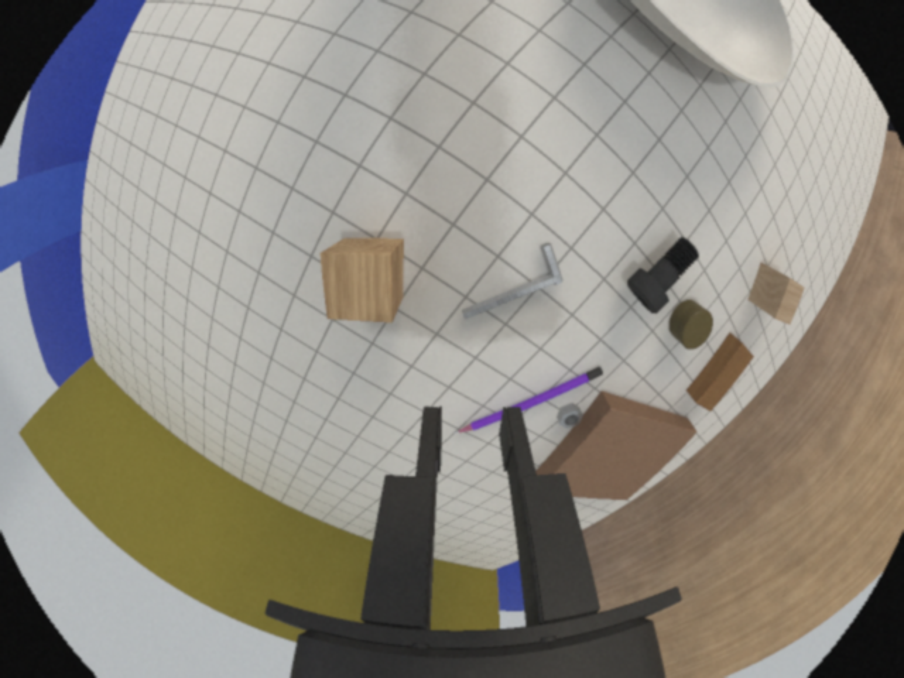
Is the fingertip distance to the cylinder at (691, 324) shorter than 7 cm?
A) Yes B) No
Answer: B
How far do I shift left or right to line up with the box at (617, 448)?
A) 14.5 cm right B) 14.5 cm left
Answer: A
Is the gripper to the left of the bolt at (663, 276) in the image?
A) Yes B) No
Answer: A
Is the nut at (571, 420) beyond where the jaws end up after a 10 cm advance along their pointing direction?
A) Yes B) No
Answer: B
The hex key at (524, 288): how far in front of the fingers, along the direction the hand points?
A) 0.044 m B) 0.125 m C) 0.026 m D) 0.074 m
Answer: D
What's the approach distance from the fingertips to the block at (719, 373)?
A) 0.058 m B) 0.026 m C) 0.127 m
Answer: A
